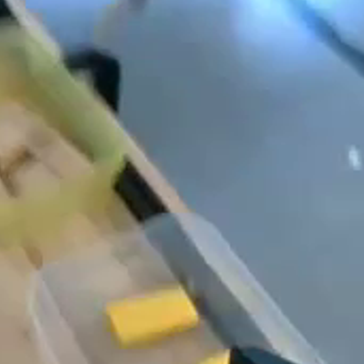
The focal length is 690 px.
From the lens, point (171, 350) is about 0.5 m away.
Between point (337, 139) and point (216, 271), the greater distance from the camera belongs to point (337, 139).
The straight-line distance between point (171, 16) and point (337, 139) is 0.7 m.
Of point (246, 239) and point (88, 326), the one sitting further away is point (246, 239).
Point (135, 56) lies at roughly 2.1 m from the camera.
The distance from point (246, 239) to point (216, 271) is 1.2 m.
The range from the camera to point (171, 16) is 2.3 m.
